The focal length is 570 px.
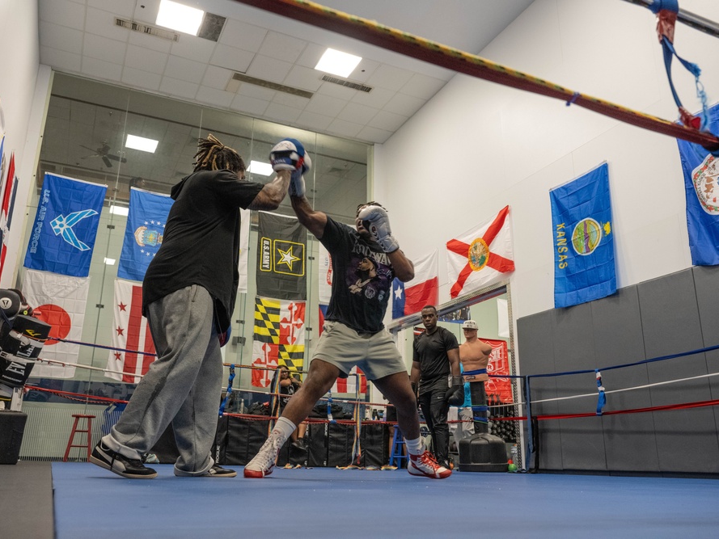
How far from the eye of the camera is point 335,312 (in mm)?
2555

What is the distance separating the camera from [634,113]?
156 cm

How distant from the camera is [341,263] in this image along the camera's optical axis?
267 centimetres

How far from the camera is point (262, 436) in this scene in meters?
5.81

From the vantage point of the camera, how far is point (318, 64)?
741 cm

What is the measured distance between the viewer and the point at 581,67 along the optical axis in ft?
18.1

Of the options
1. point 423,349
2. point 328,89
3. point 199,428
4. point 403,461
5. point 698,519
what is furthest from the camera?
point 328,89

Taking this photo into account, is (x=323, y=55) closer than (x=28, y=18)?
No

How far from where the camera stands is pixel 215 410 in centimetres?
217

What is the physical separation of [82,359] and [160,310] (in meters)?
5.41

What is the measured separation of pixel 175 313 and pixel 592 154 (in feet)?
14.6

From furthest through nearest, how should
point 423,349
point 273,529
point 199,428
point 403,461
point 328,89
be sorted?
point 328,89 → point 403,461 → point 423,349 → point 199,428 → point 273,529

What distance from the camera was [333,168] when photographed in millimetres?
9206

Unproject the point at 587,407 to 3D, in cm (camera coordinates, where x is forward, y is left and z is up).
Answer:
(482, -193, -117)

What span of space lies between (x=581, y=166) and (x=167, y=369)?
15.1 ft

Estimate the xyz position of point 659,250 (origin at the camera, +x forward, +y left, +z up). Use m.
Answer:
(4.44, -2.33, 0.15)

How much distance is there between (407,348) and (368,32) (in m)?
6.94

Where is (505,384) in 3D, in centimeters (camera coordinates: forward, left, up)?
(937, -240, -189)

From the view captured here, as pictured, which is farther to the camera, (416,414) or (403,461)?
(403,461)

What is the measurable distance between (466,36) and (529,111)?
4.86 ft

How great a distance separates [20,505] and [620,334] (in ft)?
14.9

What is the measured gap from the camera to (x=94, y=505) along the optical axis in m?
1.08

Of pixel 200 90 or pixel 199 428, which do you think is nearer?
pixel 199 428
